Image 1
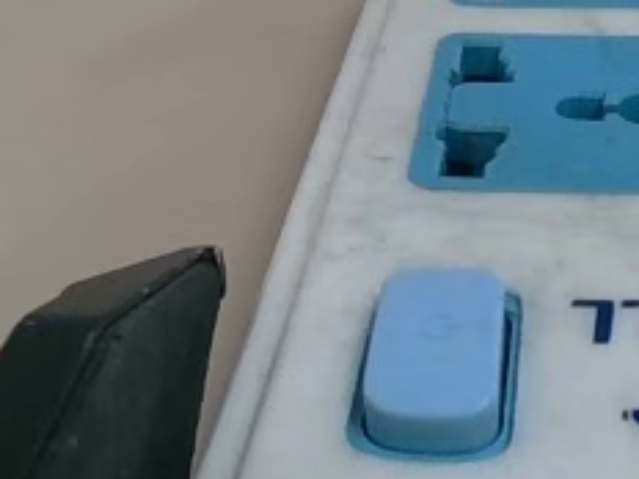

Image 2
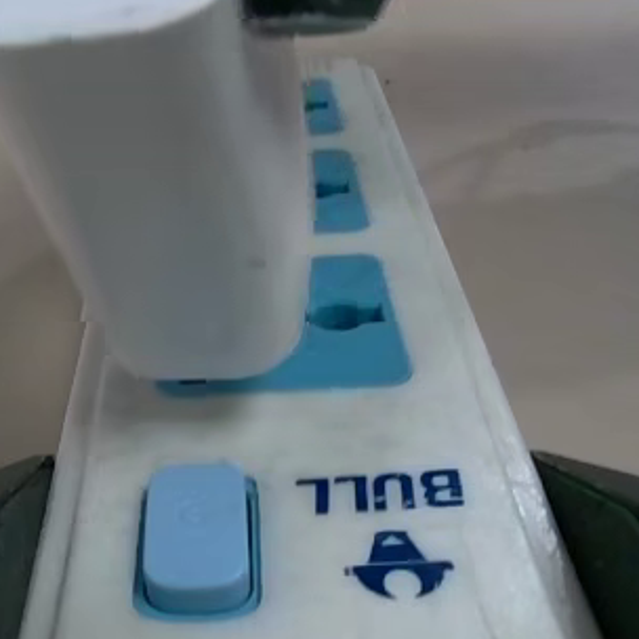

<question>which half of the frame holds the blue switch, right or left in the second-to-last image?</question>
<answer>Right</answer>
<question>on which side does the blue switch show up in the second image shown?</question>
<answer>Left</answer>
